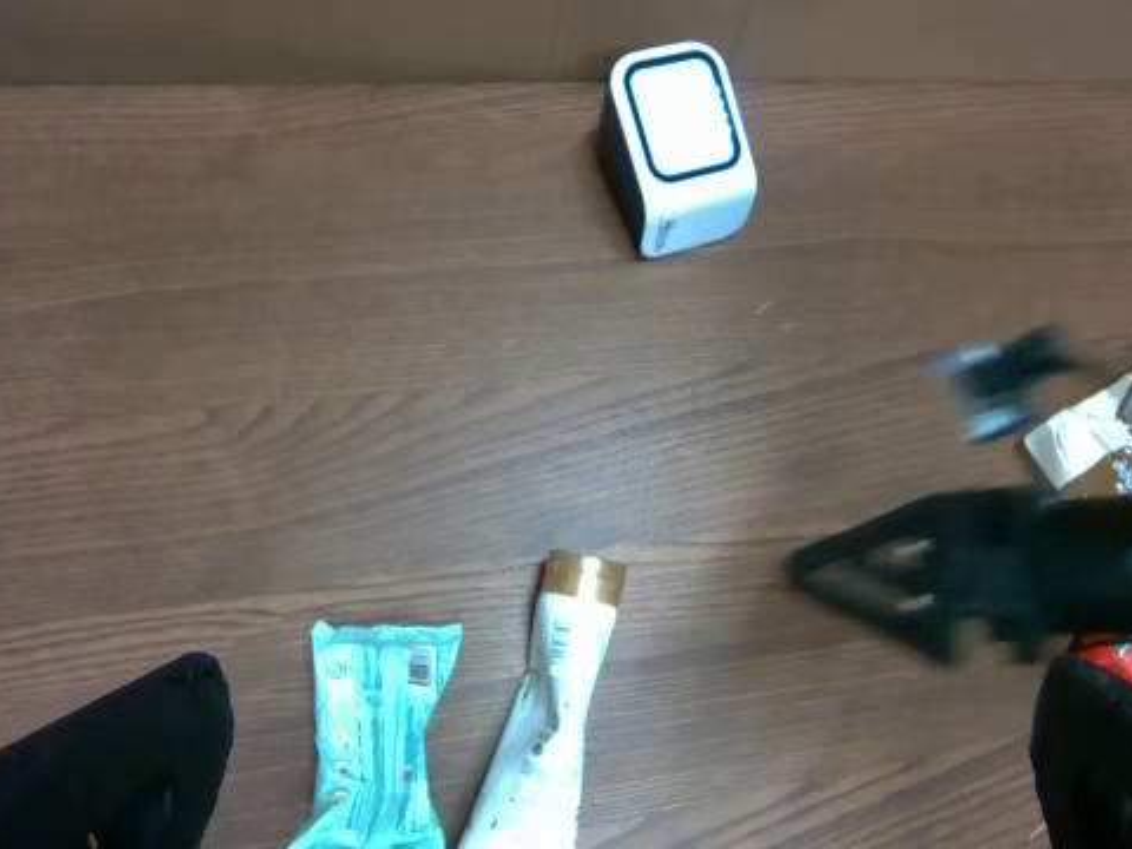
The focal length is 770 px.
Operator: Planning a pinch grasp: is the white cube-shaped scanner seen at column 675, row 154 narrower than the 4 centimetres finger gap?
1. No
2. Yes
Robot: 1.
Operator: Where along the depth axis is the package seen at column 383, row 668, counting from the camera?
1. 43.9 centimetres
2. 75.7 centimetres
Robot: 1.
